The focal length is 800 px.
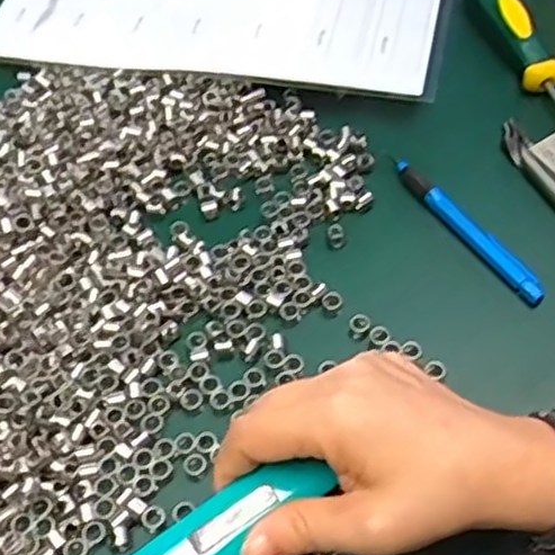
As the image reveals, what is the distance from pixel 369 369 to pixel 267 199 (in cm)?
18.4

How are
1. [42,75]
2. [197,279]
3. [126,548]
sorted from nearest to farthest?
[126,548]
[197,279]
[42,75]

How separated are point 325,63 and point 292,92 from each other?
0.028 m

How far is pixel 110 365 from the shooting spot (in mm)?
410

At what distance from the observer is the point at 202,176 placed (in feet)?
1.578

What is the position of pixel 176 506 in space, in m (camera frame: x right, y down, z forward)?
(-0.046, 0.105, 0.365)

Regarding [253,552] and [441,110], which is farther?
[441,110]

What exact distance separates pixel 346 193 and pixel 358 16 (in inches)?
5.46

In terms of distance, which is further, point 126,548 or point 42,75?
point 42,75

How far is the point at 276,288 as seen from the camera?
429mm

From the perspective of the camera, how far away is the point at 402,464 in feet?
0.908

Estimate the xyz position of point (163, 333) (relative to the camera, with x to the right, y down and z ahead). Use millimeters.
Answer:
(-59, 29, 419)

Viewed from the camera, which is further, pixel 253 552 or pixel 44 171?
pixel 44 171

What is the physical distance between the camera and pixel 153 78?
519 millimetres

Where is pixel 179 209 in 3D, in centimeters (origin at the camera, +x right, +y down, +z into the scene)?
(-5.6, -3.9, 46.8)

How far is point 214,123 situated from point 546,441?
0.292 metres

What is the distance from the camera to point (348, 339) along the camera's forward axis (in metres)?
0.415

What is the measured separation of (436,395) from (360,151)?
0.213 meters

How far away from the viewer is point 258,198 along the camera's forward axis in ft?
1.541

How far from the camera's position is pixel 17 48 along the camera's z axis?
555mm

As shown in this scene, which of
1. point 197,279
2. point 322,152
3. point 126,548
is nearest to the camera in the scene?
point 126,548

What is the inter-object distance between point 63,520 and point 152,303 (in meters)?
0.119

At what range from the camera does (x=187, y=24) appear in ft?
1.781
